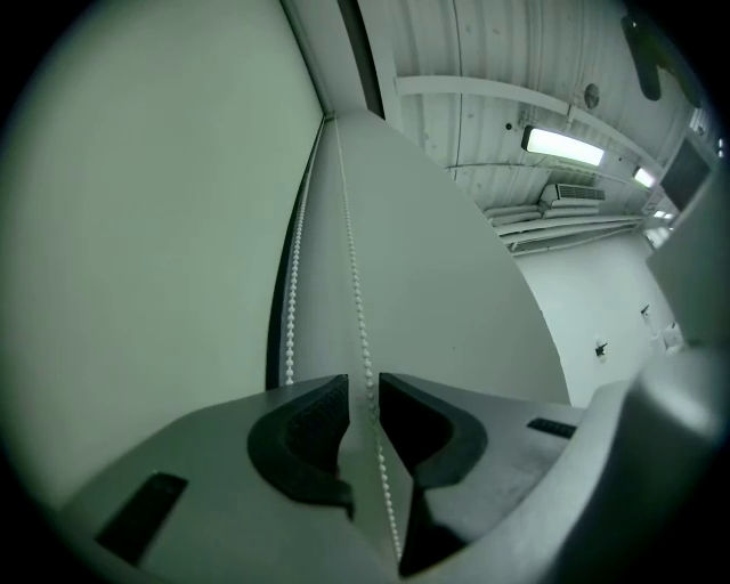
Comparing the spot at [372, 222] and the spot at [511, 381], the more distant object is the spot at [372, 222].
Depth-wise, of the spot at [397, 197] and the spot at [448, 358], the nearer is the spot at [448, 358].
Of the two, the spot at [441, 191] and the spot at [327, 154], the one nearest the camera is the spot at [441, 191].
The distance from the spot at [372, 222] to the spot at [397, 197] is 56 millimeters.
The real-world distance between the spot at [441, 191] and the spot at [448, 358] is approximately 205 millimeters.
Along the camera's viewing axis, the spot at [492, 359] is 106 millimeters out.
